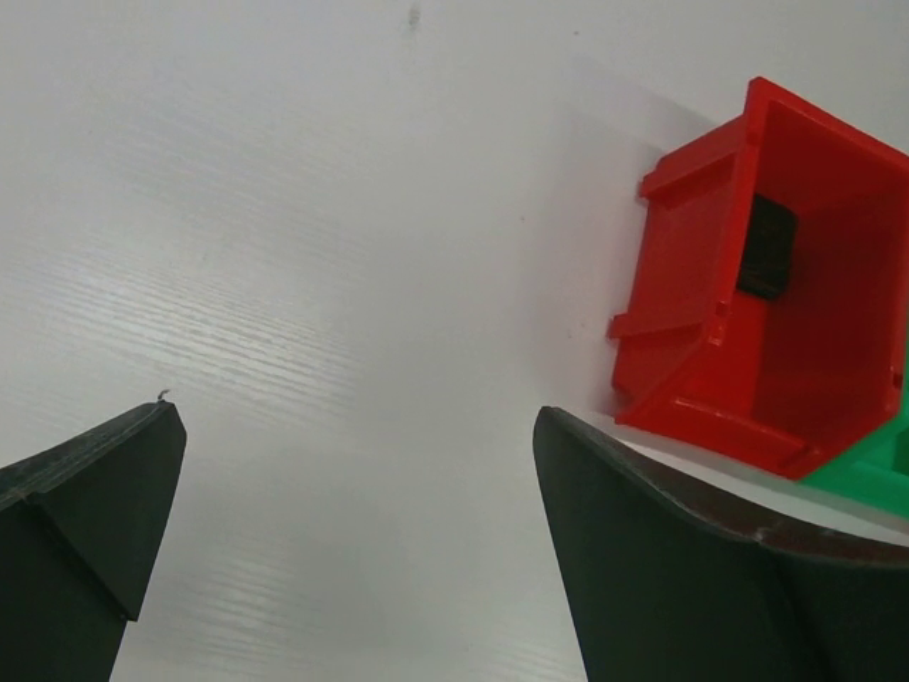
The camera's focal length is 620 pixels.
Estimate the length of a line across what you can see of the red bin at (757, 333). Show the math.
Actual span ≈ 18.7 cm
Edges: (734, 458), (812, 104)
Span in the image = √((812 - 734)² + (458 - 104)²) = 362 px
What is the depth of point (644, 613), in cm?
8.8
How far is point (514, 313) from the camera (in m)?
0.334
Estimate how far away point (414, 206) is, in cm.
32.4
